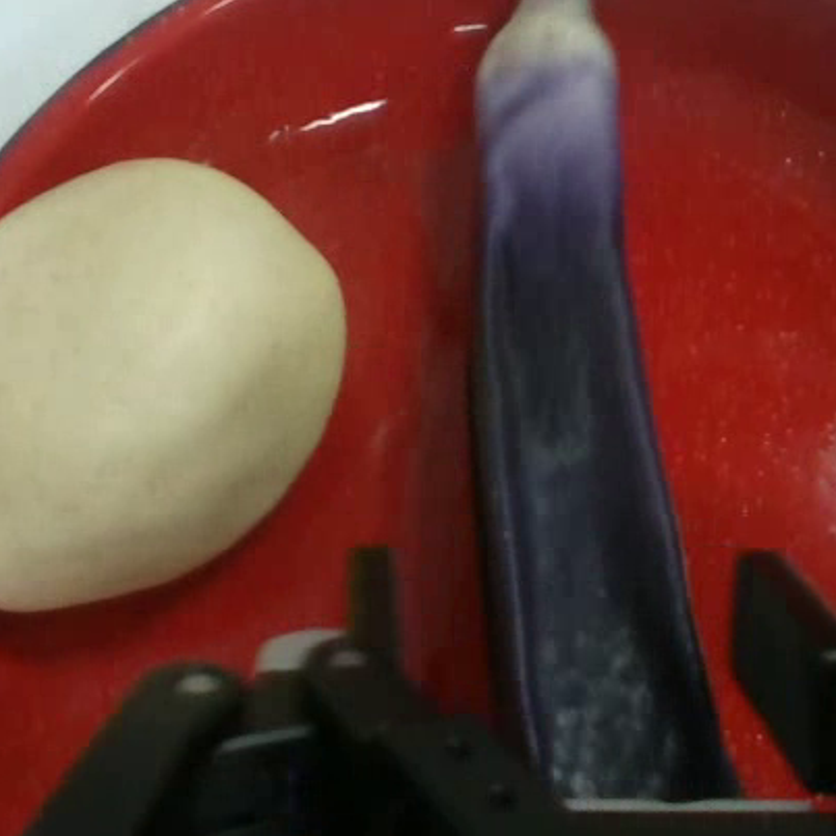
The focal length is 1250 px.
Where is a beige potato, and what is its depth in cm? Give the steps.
Location: (119, 384)
Edge pixels: (69, 180), (161, 583)
Span in the image = √((161 − 69)² + (583 − 180)²) = 413 px
Physical span ≈ 7.5 cm
Depth = focal length × physical span / span in the image = 1250 × 7.5 / 413 = 22.7 cm
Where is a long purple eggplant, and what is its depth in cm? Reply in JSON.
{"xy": [573, 405], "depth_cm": 22.3}
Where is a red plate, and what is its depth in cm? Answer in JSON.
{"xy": [793, 156], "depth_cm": 26.4}
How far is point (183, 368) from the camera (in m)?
0.209
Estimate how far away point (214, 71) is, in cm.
27.4
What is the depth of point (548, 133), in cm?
24.8
